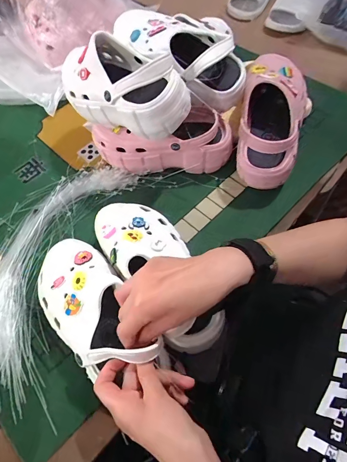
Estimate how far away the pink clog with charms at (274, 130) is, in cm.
52.8
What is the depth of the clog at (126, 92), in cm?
48.7
